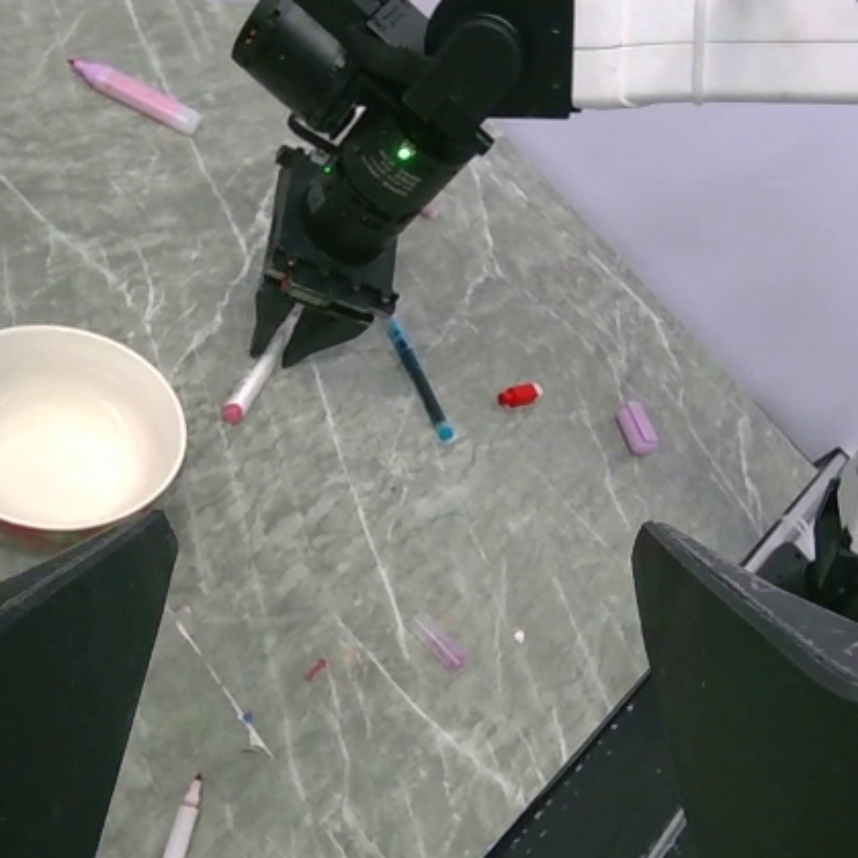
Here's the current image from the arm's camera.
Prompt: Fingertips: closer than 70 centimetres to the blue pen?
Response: yes

